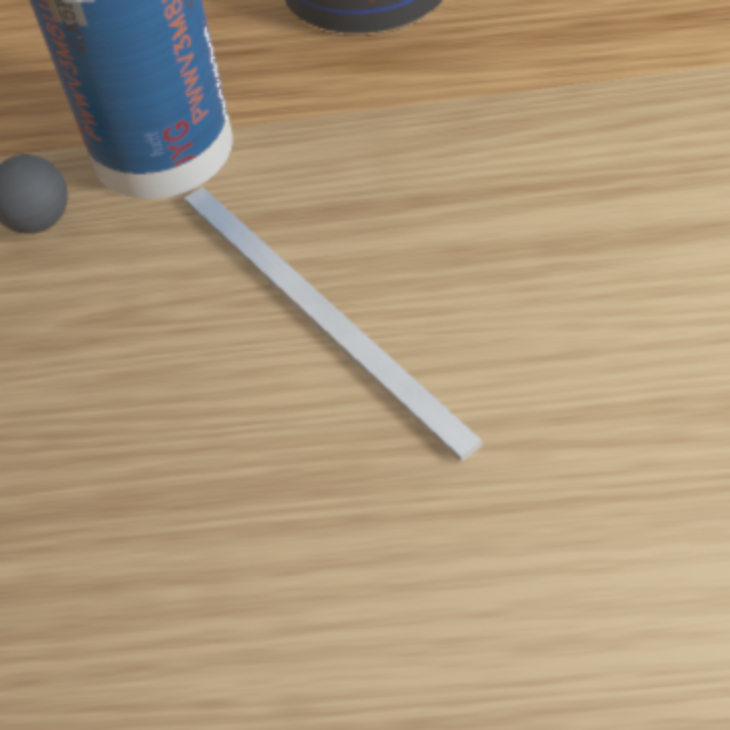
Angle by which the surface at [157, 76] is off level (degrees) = 90
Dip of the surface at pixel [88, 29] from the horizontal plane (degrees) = 90
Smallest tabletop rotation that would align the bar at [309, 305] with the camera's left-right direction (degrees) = 50
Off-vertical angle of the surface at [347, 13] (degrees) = 0
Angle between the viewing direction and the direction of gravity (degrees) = 35
